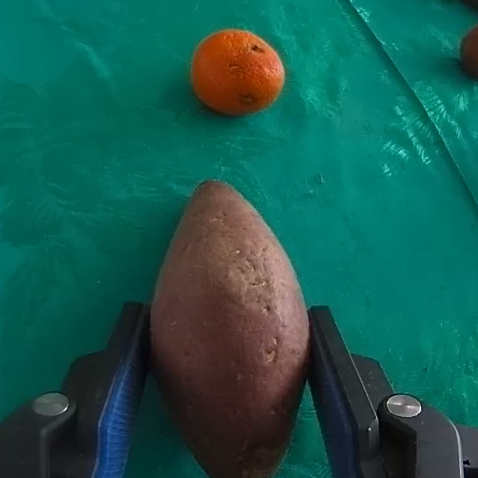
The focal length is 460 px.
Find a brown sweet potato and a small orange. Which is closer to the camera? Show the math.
Brown sweet potato: at (227, 313), depth ≈ 9.3 cm
Small orange: at (239, 73), depth ≈ 15.3 cm
Comparison: 9.3 < 15.3
Answer: brown sweet potato
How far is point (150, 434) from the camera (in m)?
0.11
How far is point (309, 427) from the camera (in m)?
0.12
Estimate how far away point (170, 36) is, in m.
0.19
